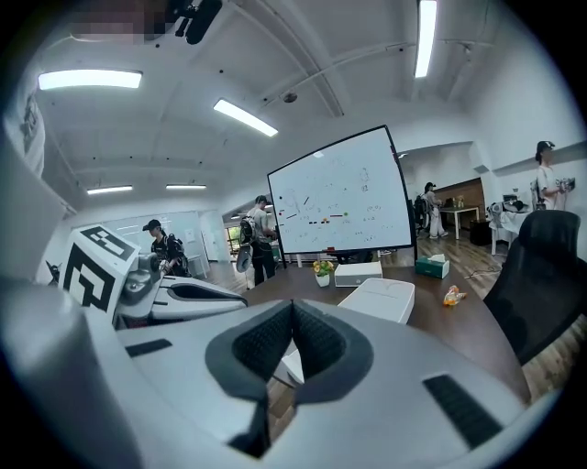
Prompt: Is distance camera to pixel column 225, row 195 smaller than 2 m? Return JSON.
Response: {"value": false}

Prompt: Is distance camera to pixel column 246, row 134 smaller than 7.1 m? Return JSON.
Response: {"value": true}

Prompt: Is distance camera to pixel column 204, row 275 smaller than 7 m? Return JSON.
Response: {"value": true}

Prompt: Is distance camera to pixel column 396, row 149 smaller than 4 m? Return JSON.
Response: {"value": true}

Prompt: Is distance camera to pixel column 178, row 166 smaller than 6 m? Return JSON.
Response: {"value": true}

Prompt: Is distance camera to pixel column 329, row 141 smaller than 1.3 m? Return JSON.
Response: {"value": false}

